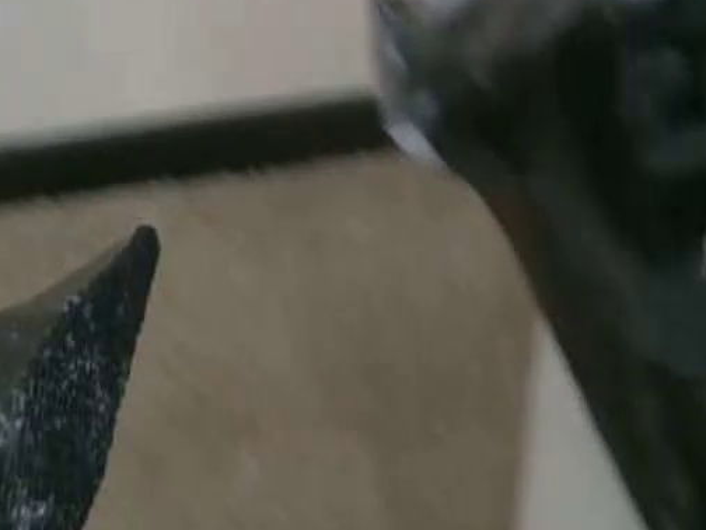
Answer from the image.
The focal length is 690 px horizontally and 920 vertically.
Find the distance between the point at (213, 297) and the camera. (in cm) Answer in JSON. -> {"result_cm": 54.8}
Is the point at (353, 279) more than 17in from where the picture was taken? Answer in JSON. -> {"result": true}
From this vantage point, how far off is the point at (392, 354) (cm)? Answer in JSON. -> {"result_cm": 52.2}
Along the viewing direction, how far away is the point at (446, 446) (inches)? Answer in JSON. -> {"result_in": 19.0}
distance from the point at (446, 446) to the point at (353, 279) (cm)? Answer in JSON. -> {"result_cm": 12.9}
